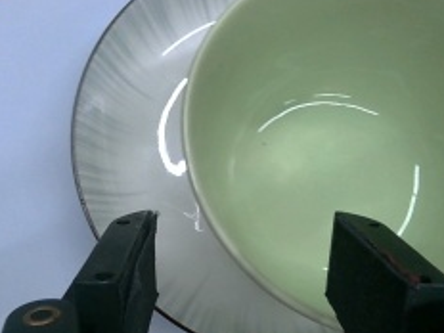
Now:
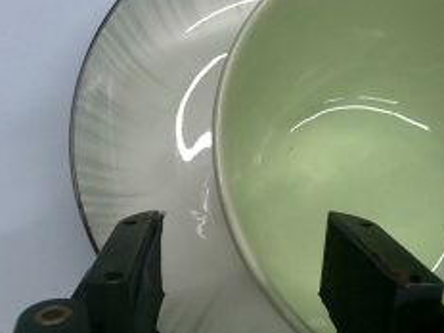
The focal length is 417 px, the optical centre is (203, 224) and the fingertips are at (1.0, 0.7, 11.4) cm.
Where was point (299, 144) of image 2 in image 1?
[271, 140]
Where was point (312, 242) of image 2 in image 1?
[290, 225]
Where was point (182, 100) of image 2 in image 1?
[166, 110]
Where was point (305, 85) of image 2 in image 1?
[269, 87]
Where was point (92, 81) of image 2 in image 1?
[88, 98]
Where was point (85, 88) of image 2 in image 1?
[81, 106]
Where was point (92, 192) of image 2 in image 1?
[93, 192]
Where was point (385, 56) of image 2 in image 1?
[335, 57]
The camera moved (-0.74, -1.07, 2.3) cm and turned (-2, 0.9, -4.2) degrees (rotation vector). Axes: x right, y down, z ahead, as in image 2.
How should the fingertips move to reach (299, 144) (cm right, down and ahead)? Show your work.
Same point in image 1: (271, 140)
Lens distortion: small
Without the rotation = (271, 140) rotated by (2, -0.9, 4.2) degrees = (271, 130)
Parallax in x = 271 - 299 = -28 px
Pixels from centre = 271 - 203 = 68 px
Depth = (focal length * move right - pixels from centre * move ahead) / parallax = (417 * (-0.74) - 68 * 2.3) / (-28) = (-308.58 - 156.4) / (-28) = -464.98 / (-28) = 16.6 cm
Right of the camera = (x - centre x) * depth / focal length = (299 - 203) * 16.6 / 417 = 3.8 cm
Down from the camera = (y - centre y) * depth / focal length = (144 - 224) * 16.6 / 417 = -3.2 cm
From the fingertips = (right, down, depth) - fingertips = (3.8, -3.2, 16.6) - (1.0, 0.7, 11.4) = (2.8, -3.9, 5.2) cm
Between the fingers? no
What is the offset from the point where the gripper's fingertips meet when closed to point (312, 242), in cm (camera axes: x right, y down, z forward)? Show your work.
Same point in image 1: (290, 225)
Lens distortion: small
Without the rotation = (290, 225) rotated by (2, -0.9, 4.2) degrees = (283, 217)
Parallax in x = 283 - 312 = -29 px
Pixels from centre = 283 - 203 = 80 px
Depth = (focal length * move right - pixels from centre * move ahead) / parallax = (417 * (-0.74) - 80 * 2.3) / (-29) = (-308.58 - 184) / (-29) = -492.58 / (-29) = 17.0 cm
Right of the camera = (x - centre x) * depth / focal length = (312 - 203) * 17.0 / 417 = 4.4 cm
Down from the camera = (y - centre y) * depth / focal length = (242 - 224) * 17.0 / 417 = 0.7 cm
From the fingertips = (right, down, depth) - fingertips = (4.4, 0.7, 17.0) - (1.0, 0.7, 11.4) = (3.4, 0.0, 5.6) cm
Between the fingers? no
